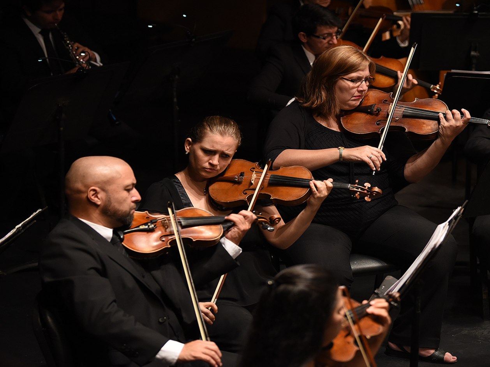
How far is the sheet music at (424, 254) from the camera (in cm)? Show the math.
Endpoints: (466, 201), (390, 297)
Physical size ≈ 36.4 cm
Size in the image = √((466 - 390)² + (297 - 201)²) = 122 px
Focal length ≈ 1460 px
Distance = focal length · physical size / size in the image = 1460 · 36.4 / 122 = 435.6 cm
